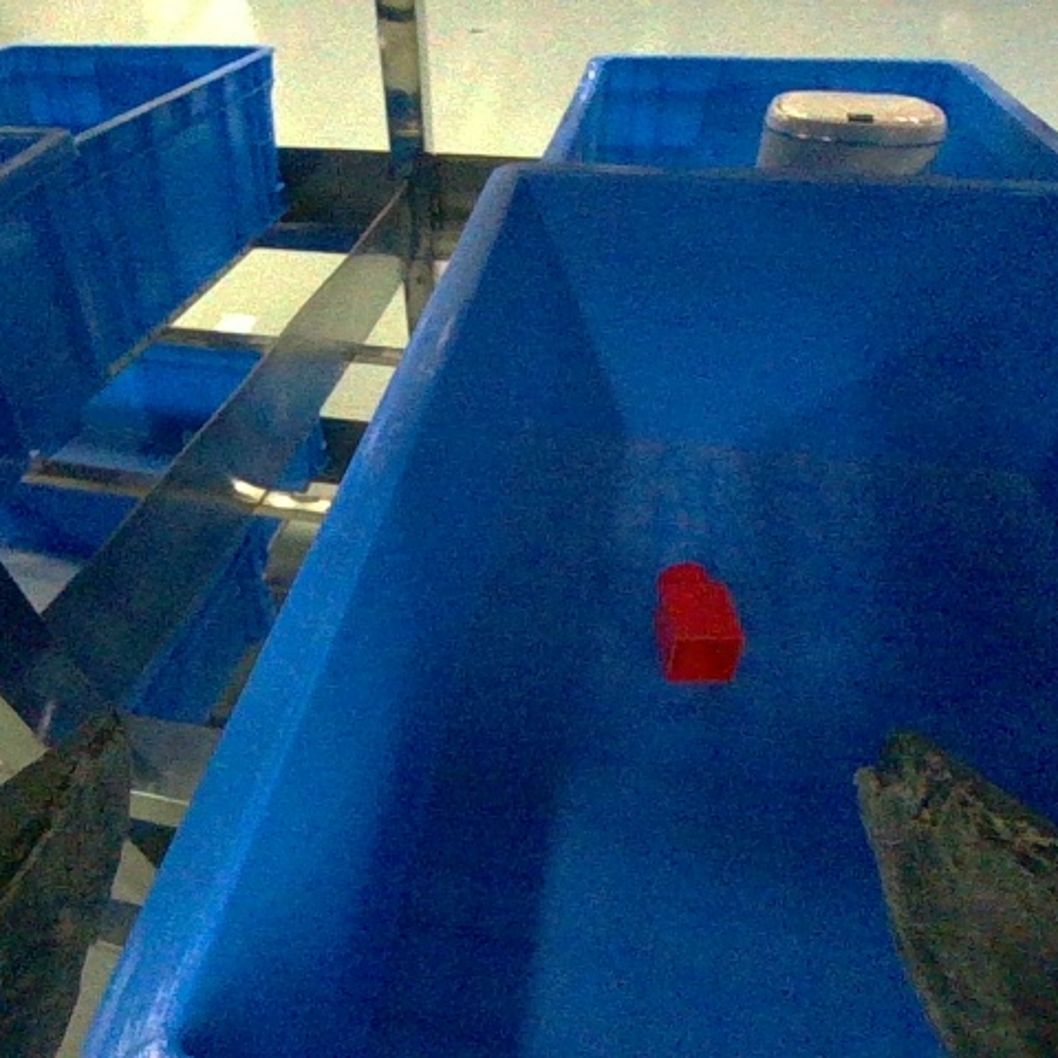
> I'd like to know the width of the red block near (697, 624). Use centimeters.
4
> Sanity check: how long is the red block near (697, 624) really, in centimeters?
6
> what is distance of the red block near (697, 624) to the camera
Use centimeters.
41
